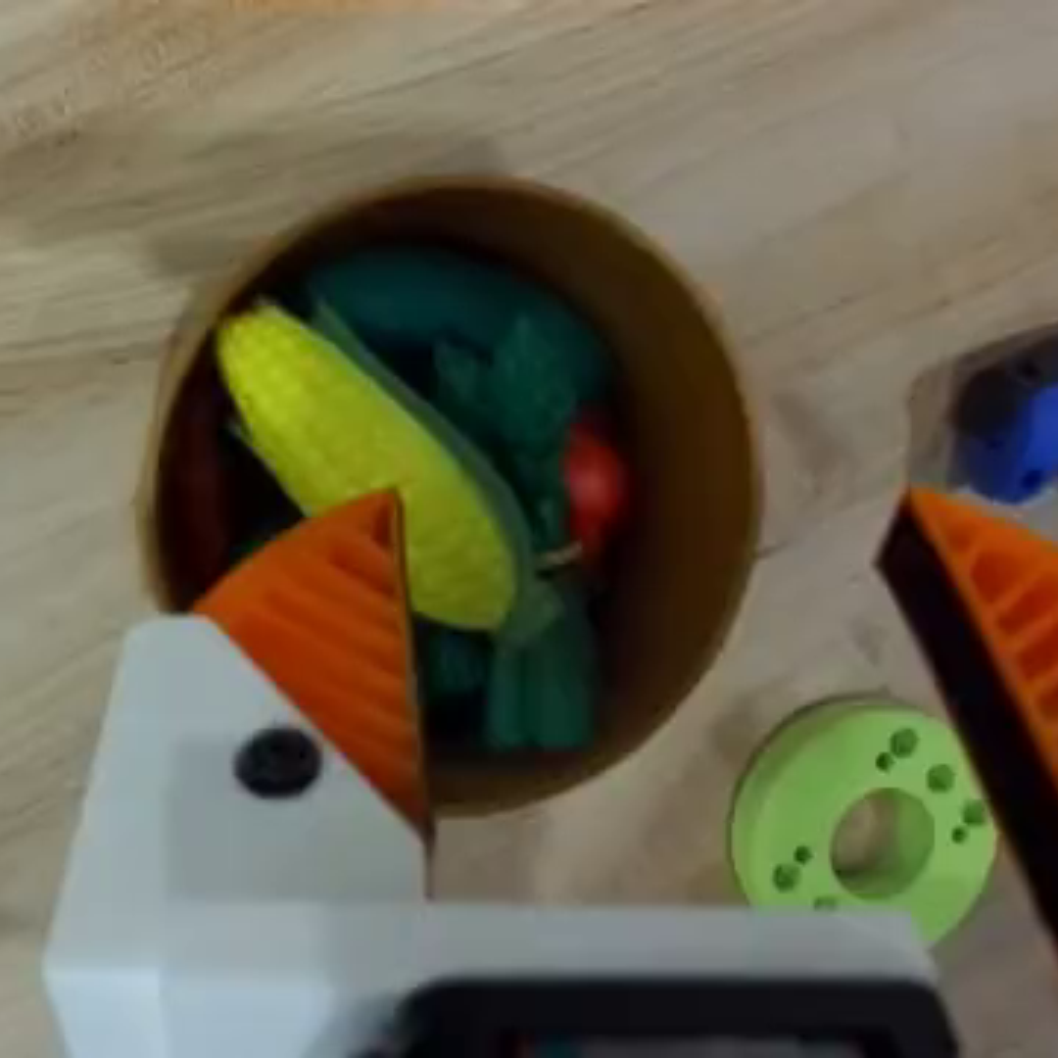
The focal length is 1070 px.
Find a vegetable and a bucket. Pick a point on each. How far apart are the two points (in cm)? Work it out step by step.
Vegetable: pixel (595, 489), depth ~ 29.3 cm
Bucket: pixel (703, 442), depth ~ 27.9 cm
Gap across the image ~ 2.8 cm
Depth gap = 29.3 - 27.9 = 1.4 cm
Straight-line distance = sqrt(gap across the image**2 + depth gap**2) = sqrt(2.8**2 + 1.4**2) = 3.1 cm
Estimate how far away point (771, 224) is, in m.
0.335
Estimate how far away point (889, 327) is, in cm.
34.6
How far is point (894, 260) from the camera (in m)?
0.344
